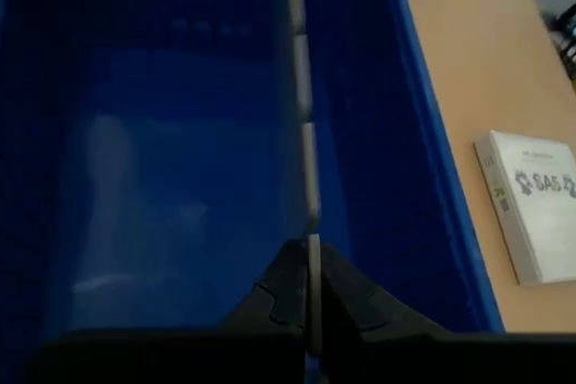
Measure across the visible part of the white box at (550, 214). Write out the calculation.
Actual size ≈ 28.3 cm
Edge pixels: (524, 136), (572, 279)
Apparent size = √((572 - 524)² + (279 - 136)²) = 151 px
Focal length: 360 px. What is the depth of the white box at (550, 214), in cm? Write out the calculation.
Depth = focal length · actual size / apparent size = 360 · 28.3 / 151 = 67.5 cm
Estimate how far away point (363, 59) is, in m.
0.480
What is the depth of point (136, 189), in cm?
45.3
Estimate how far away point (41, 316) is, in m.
0.383
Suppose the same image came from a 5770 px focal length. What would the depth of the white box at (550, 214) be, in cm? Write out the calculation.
Depth = focal length · actual size / apparent size = 5770 · 28.3 / 151 = 1081.4 cm
